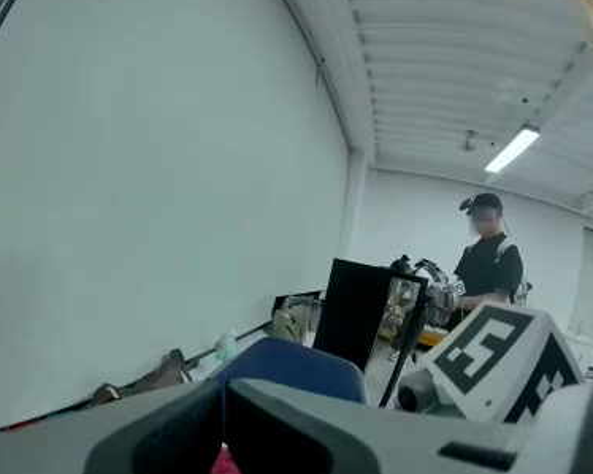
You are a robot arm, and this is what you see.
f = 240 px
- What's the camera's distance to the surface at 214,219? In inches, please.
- 36.0 in.
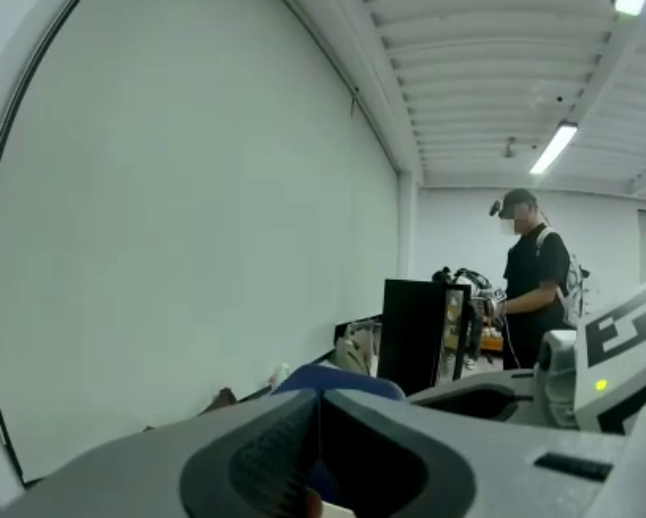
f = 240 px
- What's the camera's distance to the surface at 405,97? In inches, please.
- 92.5 in.
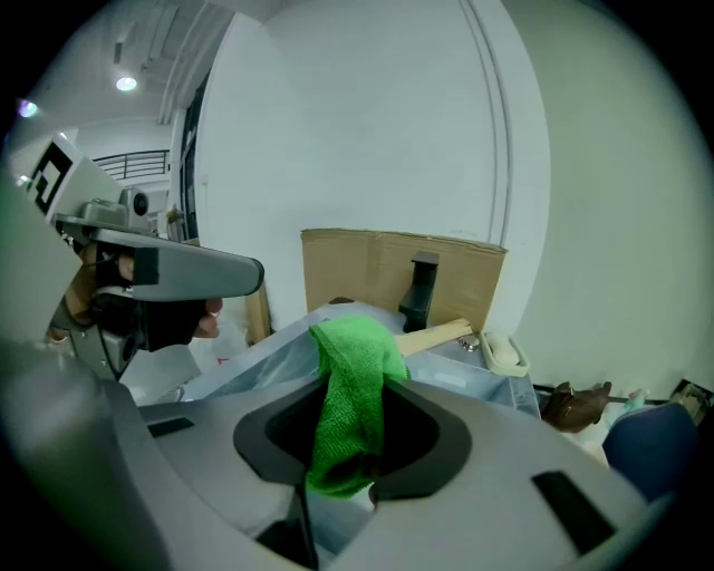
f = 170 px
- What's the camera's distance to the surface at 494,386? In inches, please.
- 9.5 in.
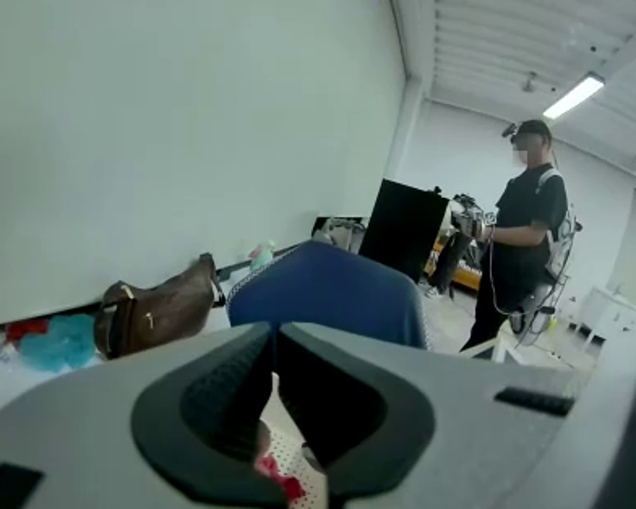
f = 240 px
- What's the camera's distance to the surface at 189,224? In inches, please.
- 26.9 in.
